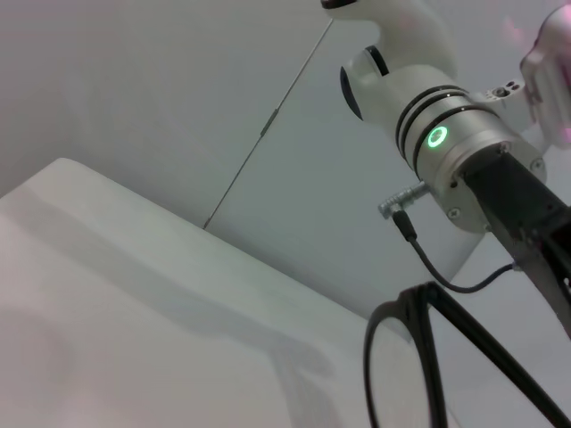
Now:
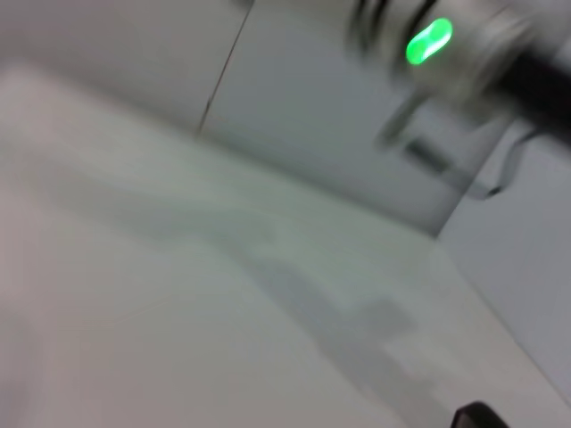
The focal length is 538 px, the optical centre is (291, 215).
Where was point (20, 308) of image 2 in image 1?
[66, 316]
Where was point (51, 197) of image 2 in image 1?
[92, 238]
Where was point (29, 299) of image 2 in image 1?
[74, 311]
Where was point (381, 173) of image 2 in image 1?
[363, 268]
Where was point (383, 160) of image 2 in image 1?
[366, 256]
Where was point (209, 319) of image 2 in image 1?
[207, 357]
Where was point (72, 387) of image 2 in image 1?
[102, 383]
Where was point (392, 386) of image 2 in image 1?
out of view
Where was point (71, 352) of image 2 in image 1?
[102, 357]
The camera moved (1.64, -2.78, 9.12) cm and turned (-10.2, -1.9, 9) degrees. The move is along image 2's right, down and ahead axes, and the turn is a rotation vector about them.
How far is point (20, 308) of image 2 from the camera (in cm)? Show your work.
Match in image 1: (66, 316)
Lens distortion: small
Corrected for the turn = (66, 316) rotated by (10.2, 1.9, -9) degrees = (102, 250)
Parallax in x = 102 − 20 = 82 px
Pixels from centre = 102 − 291 = -189 px
Depth = (focal length × move right − pixels from centre × move ahead) ÷ parallax = (538 × 1.64 − (-189) × 9.12) ÷ 82 = (882.32 − (-1723.68)) ÷ 82 = 2606 ÷ 82 = 31.8 cm
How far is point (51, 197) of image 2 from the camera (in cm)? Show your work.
Match in image 1: (92, 238)
Lens distortion: small
Corrected for the turn = (92, 238) rotated by (10.2, 1.9, -9) degrees = (110, 172)
Parallax in x = 110 − 51 = 59 px
Pixels from centre = 110 − 291 = -181 px
Depth = (focal length × move right − pixels from centre × move ahead) ÷ parallax = (538 × 1.64 − (-181) × 9.12) ÷ 59 = (882.32 − (-1650.72)) ÷ 59 = 2533.04 ÷ 59 = 42.9 cm
